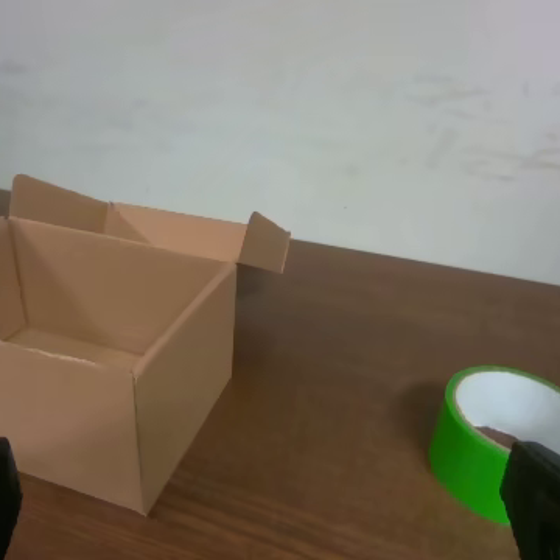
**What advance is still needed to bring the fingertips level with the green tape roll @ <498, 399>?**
21.0 centimetres along the approach axis.

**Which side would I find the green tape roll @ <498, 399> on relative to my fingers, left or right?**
Easy: right.

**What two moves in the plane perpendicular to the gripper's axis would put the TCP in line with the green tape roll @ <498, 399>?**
You'd move 16.0 centimetres to the right and 14.8 centimetres down.

